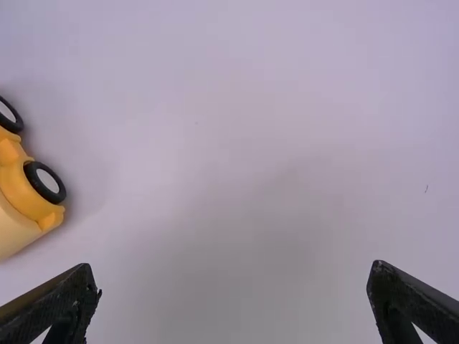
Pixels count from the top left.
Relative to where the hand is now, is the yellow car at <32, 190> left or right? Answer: Pretty sure it's left.
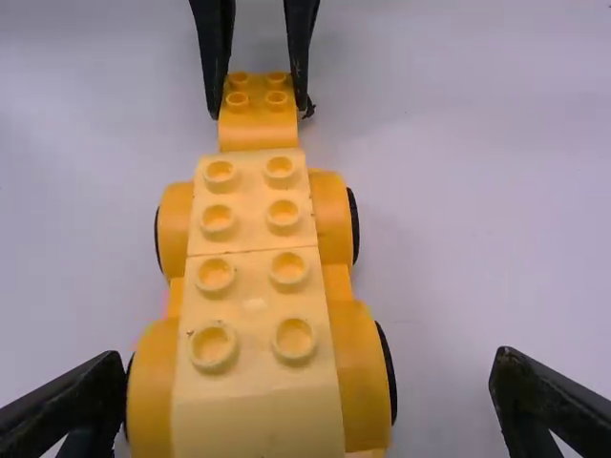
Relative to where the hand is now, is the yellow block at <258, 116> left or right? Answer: Pretty sure it's left.
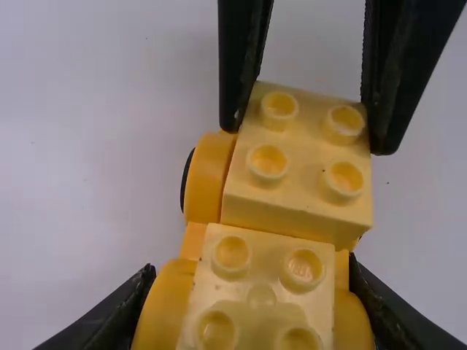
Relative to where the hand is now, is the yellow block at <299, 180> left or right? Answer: Pretty sure it's right.
